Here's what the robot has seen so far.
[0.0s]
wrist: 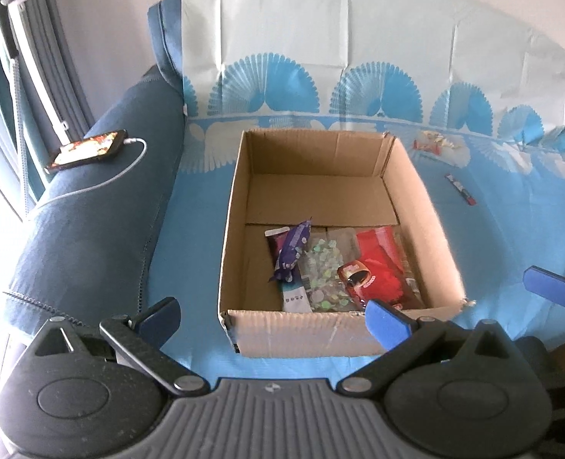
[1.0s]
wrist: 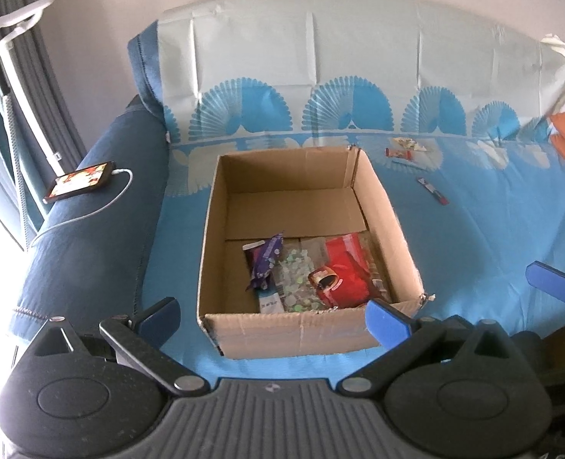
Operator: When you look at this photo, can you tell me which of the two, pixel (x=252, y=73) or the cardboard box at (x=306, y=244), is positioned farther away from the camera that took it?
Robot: Pixel (x=252, y=73)
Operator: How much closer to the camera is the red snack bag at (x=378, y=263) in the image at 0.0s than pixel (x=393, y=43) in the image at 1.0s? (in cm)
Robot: 24.6 cm
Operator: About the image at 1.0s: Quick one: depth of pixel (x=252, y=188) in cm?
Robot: 59.6 cm
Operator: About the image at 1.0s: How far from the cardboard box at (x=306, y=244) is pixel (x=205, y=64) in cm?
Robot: 52.9 cm
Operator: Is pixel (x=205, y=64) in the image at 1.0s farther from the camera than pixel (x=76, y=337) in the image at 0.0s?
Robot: Yes
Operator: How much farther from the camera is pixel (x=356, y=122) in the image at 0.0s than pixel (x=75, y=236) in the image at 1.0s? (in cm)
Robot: 31.5 cm
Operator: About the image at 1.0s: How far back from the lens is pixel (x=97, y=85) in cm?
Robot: 76.5 cm
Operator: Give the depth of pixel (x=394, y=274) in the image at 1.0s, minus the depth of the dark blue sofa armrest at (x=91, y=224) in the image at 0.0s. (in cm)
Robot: 9.0 cm
